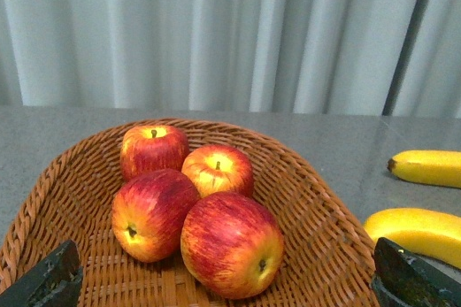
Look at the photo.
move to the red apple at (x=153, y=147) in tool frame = left: 1.5 in, then down: 2.9 in, then forward: 8.4 in
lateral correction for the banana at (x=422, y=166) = right
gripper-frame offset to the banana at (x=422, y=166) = right: 10.6 in, then down: 5.3 in, then forward: 11.1 in
